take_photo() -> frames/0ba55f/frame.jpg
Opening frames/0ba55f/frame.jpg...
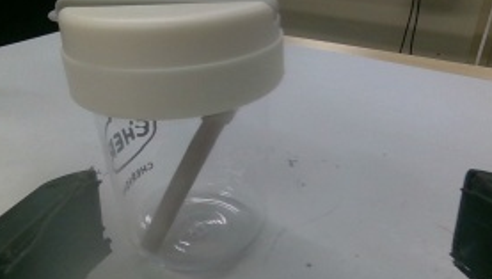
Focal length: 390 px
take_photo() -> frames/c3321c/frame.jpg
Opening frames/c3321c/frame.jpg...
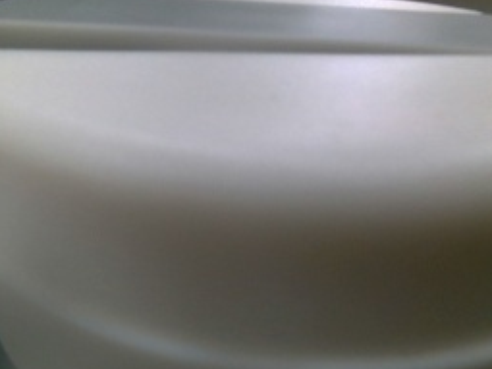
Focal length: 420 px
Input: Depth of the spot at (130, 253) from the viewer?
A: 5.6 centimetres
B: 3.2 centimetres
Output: A
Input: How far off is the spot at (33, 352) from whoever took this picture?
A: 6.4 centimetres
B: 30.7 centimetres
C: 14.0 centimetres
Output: A
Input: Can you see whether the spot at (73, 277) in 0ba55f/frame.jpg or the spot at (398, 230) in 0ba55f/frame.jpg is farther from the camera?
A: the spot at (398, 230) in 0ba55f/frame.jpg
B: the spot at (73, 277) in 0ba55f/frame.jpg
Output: A
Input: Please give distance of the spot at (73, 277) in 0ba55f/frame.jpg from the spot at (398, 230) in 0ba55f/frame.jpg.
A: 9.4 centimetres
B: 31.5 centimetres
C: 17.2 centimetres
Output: C
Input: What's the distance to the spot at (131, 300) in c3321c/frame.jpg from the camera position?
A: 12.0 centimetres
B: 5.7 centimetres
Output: B
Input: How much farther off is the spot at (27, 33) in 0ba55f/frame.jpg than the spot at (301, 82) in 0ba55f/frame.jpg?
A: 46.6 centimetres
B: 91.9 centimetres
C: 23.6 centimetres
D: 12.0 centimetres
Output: A
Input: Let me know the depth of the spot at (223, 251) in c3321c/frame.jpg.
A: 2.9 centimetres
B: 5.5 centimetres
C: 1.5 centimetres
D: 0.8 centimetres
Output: B
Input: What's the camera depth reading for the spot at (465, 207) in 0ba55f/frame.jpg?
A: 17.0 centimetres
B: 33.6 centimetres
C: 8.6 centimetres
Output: C
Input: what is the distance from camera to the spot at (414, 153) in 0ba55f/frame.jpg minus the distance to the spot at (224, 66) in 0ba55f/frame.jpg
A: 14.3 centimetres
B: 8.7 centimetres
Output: A
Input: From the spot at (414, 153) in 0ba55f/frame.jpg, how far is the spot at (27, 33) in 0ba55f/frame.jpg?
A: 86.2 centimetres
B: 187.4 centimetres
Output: A
